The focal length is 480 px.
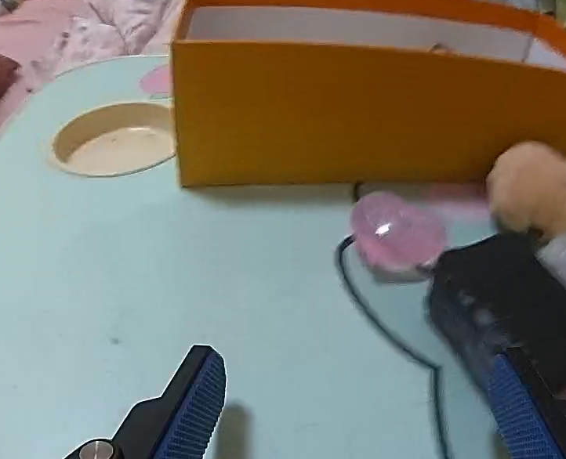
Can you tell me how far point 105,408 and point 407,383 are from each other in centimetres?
9.1

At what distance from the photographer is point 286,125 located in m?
0.19

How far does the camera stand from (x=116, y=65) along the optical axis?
317 mm

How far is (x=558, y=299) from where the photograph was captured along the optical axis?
4.97 inches

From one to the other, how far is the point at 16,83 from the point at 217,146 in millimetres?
876

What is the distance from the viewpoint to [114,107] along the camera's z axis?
10.54 inches

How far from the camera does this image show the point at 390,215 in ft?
0.59

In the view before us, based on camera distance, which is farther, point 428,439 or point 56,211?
point 56,211

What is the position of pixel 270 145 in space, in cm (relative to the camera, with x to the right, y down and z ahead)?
(-0.6, -3.5, 19.8)

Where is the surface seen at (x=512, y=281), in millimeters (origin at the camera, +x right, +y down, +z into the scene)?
(68, 16, 132)

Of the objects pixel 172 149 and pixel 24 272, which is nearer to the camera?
pixel 24 272

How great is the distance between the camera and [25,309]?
0.504 ft

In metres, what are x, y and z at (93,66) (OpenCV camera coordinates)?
(-0.139, -0.116, 0.315)

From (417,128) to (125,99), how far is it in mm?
175

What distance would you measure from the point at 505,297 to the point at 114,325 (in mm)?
123

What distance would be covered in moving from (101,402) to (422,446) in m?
0.09

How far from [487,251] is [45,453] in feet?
0.48

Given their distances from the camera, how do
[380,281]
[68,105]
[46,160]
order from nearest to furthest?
[380,281] → [46,160] → [68,105]

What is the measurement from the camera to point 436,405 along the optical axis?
0.431ft

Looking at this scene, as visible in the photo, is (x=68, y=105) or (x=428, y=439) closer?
(x=428, y=439)

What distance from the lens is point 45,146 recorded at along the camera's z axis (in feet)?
0.76

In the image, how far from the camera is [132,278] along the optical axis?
0.549 feet

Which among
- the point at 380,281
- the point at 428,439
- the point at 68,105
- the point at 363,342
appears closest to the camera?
the point at 428,439
